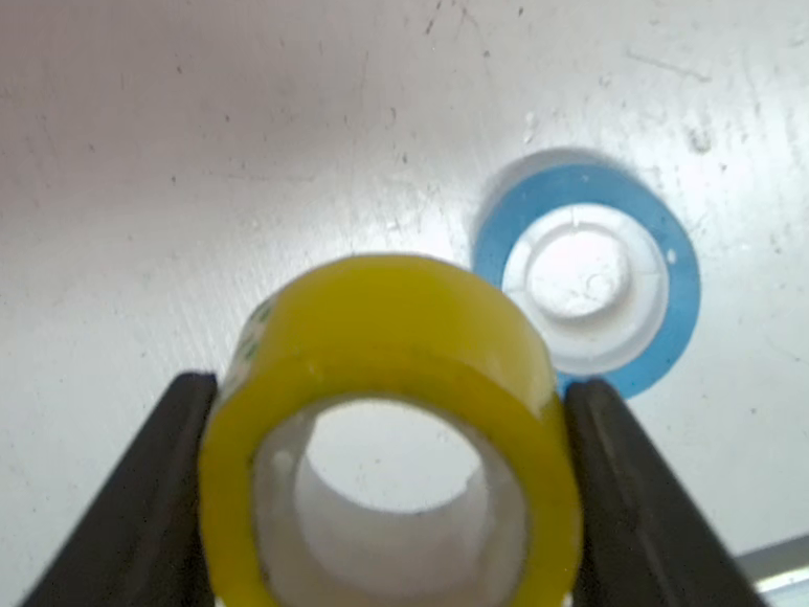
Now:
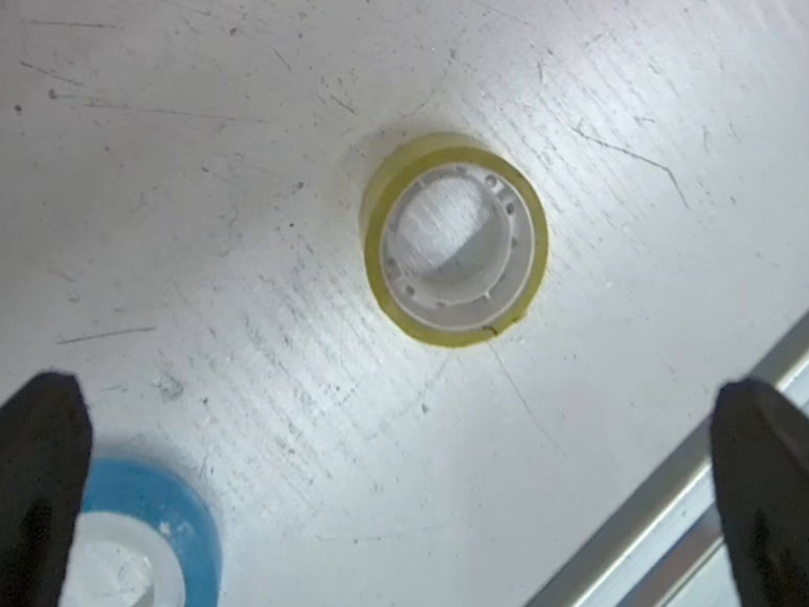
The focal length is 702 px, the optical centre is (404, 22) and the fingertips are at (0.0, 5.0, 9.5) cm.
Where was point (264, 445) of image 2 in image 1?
[757, 232]
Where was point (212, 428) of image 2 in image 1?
[720, 194]
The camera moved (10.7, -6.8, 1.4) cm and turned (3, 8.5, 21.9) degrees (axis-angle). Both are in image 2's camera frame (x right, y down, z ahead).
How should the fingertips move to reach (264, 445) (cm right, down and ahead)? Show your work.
In image 1: (757, 232)
Lens distortion: small
Without the rotation = (757, 232) rotated by (-3, -8.5, -21.9) degrees = (695, 136)
Disparity in x = 695 − 264 = 431 px
Pixels from centre = 695 − 404 = 291 px
Depth = (focal length × move right − pixels from centre × move ahead) ÷ disparity = (702 × 10.7 − 291 × 1.4) ÷ 431 = (7511.4 − 407.4) ÷ 431 = 7104 ÷ 431 = 16.5 cm
Right of the camera ≈ -3.3 cm
Down from the camera ≈ 9.3 cm
From the fingertips = (right, down, depth) − fingertips = (-3.3, 9.3, 16.5) − (0.0, 5.0, 9.5) = (-3.3, 4.3, 7.0) cm
Between the fingers? no
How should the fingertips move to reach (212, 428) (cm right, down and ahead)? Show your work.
In image 1: (720, 194)
Lens distortion: small
Without the rotation = (720, 194) rotated by (-3, -8.5, -21.9) degrees = (651, 116)
Disparity in x = 651 − 212 = 439 px
Pixels from centre = 651 − 404 = 247 px
Depth = (focal length × move right − pixels from centre × move ahead) ÷ disparity = (702 × 10.7 − 247 × 1.4) ÷ 439 = (7511.4 − 345.8) ÷ 439 = 7165.6 ÷ 439 = 16.3 cm
Right of the camera ≈ -4.4 cm
Down from the camera ≈ 8.8 cm
From the fingertips = (right, down, depth) − fingertips = (-4.4, 8.8, 16.3) − (0.0, 5.0, 9.5) = (-4.4, 3.8, 6.8) cm
Between the fingers? no
